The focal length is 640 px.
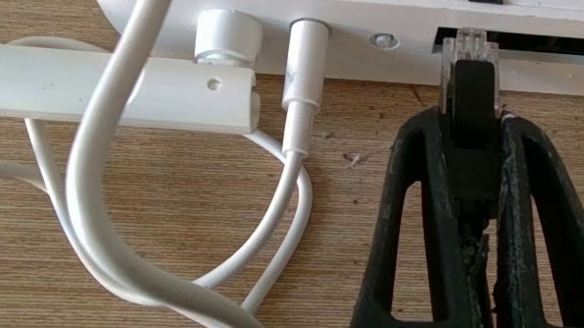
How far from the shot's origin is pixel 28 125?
148mm

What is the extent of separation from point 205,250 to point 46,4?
7.8 cm

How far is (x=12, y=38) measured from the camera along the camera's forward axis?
0.171 meters

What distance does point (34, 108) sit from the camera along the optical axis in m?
0.138

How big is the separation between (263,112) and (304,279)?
0.138ft

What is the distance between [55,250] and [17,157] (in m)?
0.025

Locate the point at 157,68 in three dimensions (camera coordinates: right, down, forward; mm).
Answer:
(-26, -19, 136)

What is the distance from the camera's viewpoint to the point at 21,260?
149 millimetres

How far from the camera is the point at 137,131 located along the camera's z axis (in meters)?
0.157

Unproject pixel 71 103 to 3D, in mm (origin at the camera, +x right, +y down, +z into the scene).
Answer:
(-42, -12, 137)

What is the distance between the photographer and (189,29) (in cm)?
14.4

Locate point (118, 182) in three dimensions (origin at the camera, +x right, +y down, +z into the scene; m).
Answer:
(-0.038, 0.004, 0.155)

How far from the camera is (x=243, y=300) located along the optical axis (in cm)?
14.0

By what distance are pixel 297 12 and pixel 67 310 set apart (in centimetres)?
7.9

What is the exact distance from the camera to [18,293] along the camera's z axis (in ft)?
0.481

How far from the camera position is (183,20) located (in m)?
0.142

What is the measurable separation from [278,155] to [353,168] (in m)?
0.018

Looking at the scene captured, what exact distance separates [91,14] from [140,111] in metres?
0.048
